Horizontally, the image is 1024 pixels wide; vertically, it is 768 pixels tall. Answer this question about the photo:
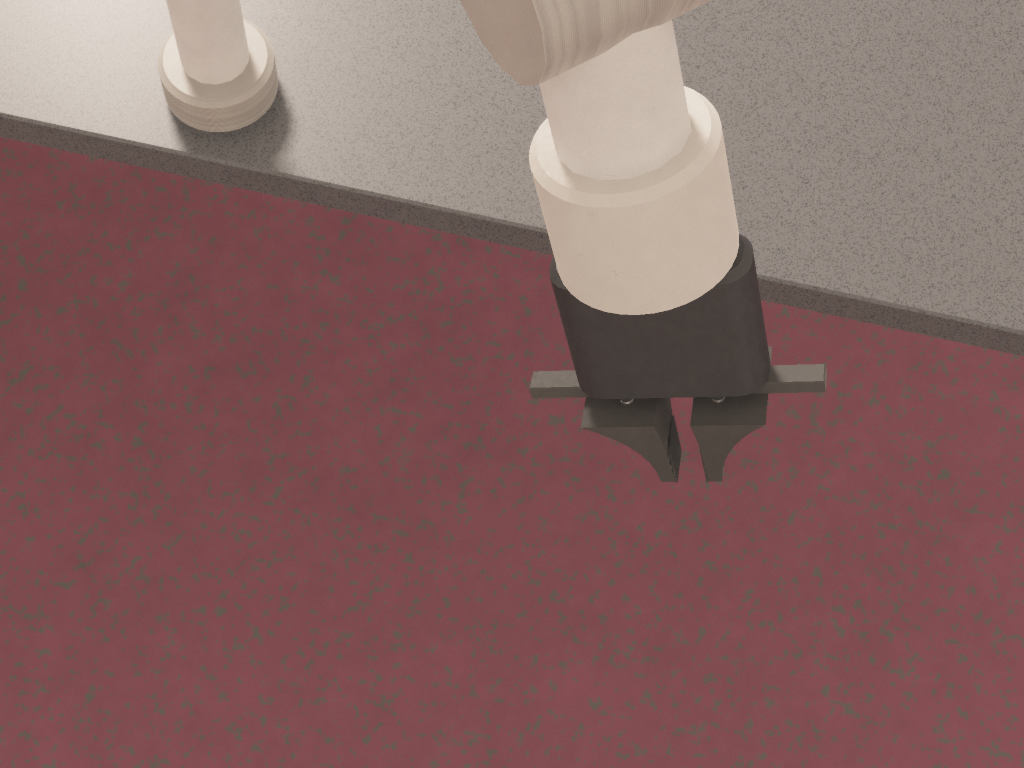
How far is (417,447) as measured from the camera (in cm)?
194.1

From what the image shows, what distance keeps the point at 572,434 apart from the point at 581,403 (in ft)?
0.13

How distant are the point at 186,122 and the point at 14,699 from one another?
34.23 inches

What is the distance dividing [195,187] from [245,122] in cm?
95.2

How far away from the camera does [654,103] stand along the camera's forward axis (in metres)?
0.53

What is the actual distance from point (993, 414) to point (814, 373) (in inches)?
55.49

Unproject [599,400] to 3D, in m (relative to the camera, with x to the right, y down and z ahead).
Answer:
(0.033, 0.006, 0.657)

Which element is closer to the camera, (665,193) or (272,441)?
(665,193)

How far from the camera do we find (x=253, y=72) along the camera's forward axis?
1.14 m

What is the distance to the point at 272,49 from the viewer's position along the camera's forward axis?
115.4 centimetres

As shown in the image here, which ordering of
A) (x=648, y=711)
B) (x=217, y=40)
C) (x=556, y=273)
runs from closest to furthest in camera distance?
(x=556, y=273)
(x=217, y=40)
(x=648, y=711)

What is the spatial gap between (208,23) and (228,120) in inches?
3.26

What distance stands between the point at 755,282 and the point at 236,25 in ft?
1.95

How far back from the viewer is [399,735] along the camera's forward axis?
179.7 cm

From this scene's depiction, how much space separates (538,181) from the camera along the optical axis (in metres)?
0.56

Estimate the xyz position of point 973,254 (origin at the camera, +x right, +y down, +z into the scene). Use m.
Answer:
(0.299, -0.084, 1.133)

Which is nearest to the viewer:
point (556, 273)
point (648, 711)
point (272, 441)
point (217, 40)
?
point (556, 273)

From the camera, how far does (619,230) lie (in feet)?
1.82

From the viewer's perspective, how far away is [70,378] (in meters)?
1.97

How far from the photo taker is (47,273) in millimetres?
2028

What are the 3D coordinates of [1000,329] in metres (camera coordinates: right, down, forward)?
(0.311, -0.035, 1.111)

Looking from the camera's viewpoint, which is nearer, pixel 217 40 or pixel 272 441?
pixel 217 40

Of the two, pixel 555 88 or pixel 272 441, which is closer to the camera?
pixel 555 88
